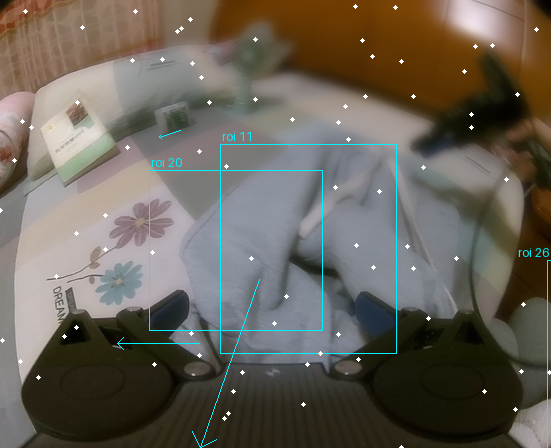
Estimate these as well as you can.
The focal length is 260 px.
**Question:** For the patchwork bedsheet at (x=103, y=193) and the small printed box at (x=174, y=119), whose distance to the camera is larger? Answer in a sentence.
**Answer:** Of the patchwork bedsheet at (x=103, y=193) and the small printed box at (x=174, y=119), the one sitting further away is the small printed box.

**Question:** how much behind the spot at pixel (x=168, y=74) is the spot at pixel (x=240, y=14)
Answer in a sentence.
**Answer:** The difference in camera distance, the spot at pixel (x=240, y=14) minus the spot at pixel (x=168, y=74), is 42.5 centimetres.

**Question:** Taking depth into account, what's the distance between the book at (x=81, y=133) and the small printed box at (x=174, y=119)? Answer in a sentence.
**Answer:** The actual distance between the book at (x=81, y=133) and the small printed box at (x=174, y=119) is close to 25.3 centimetres.

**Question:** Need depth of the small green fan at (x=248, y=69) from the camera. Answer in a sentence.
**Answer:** From the lens, the small green fan at (x=248, y=69) is about 55.5 centimetres away.

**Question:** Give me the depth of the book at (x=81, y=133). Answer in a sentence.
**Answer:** Looking through the camera, the book at (x=81, y=133) is about 47.9 centimetres away.

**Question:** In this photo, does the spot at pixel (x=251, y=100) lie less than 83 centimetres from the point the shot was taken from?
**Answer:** Yes

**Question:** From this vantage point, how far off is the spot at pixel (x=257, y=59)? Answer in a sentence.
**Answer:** The range from the camera to the spot at pixel (x=257, y=59) is 53.5 centimetres.

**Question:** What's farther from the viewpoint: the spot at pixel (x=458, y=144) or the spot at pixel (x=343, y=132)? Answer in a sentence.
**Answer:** Of the spot at pixel (x=458, y=144) and the spot at pixel (x=343, y=132), the one sitting further away is the spot at pixel (x=343, y=132).

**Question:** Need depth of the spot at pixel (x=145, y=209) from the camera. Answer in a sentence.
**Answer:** Seen from the camera, the spot at pixel (x=145, y=209) lies at a depth of 37.4 centimetres.

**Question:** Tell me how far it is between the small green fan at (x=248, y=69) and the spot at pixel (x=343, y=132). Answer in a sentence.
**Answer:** From the small green fan at (x=248, y=69) to the spot at pixel (x=343, y=132) it is 29.0 centimetres.

